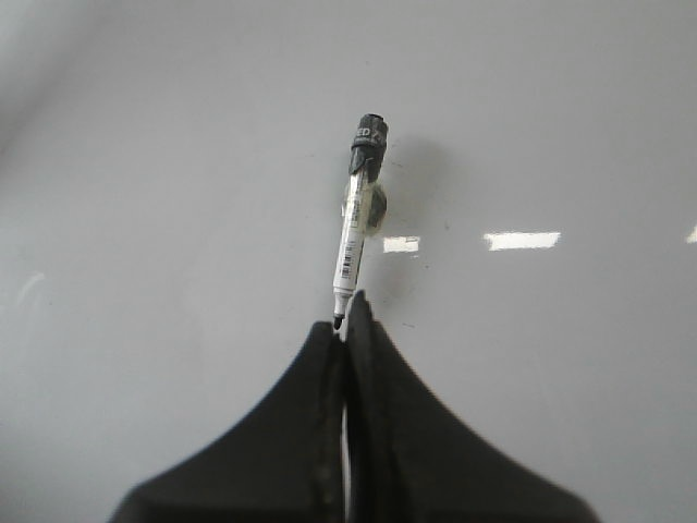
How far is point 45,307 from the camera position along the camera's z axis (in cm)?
35.7

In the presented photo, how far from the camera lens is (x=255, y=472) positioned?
6.2 centimetres

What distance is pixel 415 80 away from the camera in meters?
0.37

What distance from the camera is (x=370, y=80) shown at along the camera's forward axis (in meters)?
0.37

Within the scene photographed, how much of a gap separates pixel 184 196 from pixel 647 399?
33.2cm

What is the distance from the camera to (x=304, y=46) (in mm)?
374

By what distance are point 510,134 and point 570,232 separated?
0.253 feet

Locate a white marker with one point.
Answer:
(355, 234)

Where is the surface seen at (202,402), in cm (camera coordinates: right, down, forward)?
(-9.6, 10.7, 34.9)

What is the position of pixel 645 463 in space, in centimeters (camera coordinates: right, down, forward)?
(18.9, 14.4, 34.3)

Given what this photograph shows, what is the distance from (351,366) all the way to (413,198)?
0.26 m

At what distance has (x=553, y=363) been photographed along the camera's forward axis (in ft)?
1.15

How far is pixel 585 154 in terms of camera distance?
0.36 metres

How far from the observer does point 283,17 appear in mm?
377

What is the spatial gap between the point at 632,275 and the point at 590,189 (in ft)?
0.20
